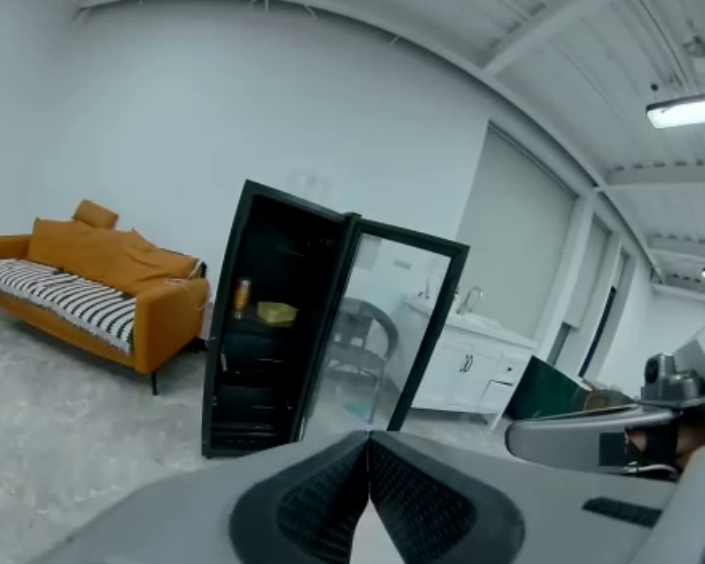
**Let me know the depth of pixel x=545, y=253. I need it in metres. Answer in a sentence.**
That's 2.18 m.

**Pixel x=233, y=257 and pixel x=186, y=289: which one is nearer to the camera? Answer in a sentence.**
Pixel x=233, y=257 sits closer.

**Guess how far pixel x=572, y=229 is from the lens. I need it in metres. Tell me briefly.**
Maybe 2.19 m.

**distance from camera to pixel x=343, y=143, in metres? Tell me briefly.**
Close to 1.50 m.

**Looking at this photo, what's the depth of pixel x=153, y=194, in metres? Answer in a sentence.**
The depth is 1.31 m.

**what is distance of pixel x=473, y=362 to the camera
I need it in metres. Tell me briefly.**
Estimated at 1.39 m.

